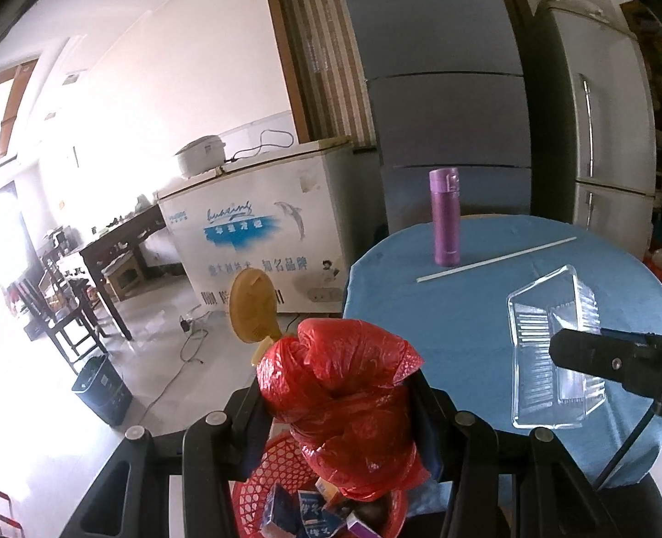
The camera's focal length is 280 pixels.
<question>Depth to the purple flask near (445, 216), please.</question>
<answer>544 millimetres</answer>
<question>From this vantage point, how far off is the crumpled red plastic bag near (342, 400)?</question>
<answer>83 millimetres</answer>
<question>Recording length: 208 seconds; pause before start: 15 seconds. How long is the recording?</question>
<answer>The recording is 208 seconds long.</answer>
<question>Who's farther from the camera here, the point at (197, 180) or the blue table near (452, 308)?</question>
<answer>the point at (197, 180)</answer>
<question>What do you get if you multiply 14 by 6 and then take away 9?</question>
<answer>75</answer>
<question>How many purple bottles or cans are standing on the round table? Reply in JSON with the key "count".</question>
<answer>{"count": 1}</answer>
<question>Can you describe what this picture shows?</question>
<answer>A gripper holds a crumpled red plastic bag above a red basket, in a bright room with a blue-covered round table, a chest freezer, a fridge and a dark wooden table further back.</answer>
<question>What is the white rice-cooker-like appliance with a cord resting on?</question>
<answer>It is resting on top of the white chest freezer.</answer>
